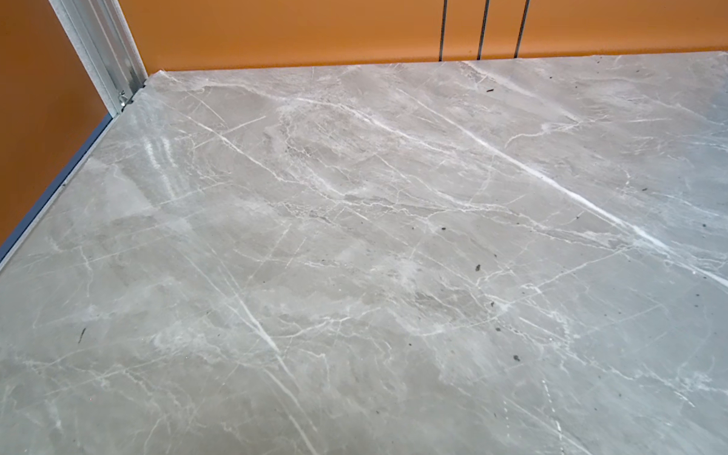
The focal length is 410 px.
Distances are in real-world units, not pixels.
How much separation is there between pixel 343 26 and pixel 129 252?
0.941ft

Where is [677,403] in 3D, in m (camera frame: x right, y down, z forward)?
(0.131, 0.070, 0.174)

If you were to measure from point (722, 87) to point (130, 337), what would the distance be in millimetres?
452

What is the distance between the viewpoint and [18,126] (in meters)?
0.326

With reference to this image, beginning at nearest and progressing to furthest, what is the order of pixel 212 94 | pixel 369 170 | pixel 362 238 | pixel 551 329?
pixel 551 329
pixel 362 238
pixel 369 170
pixel 212 94

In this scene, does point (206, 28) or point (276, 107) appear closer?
point (276, 107)

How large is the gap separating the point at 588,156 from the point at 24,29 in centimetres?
45.2

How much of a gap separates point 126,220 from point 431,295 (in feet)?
0.679

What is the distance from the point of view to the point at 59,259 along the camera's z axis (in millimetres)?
248

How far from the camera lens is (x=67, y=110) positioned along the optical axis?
37.6cm

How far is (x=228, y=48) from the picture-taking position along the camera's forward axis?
43.2 centimetres

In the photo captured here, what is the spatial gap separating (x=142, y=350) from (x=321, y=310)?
3.68 inches

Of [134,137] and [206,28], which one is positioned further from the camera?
[206,28]

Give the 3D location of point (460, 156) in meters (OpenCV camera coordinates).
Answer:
(0.067, -0.046, 0.298)

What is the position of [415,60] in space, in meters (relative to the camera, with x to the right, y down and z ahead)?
(0.051, -0.158, 0.431)

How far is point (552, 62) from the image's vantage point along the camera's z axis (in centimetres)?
38.4

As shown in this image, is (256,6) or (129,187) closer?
(129,187)

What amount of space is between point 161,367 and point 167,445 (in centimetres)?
3.8

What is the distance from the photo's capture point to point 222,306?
0.218 meters

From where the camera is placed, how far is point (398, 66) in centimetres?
39.4

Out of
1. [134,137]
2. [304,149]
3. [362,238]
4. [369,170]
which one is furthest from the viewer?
[134,137]

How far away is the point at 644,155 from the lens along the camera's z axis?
0.287 metres

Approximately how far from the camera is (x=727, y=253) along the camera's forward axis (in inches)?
8.98
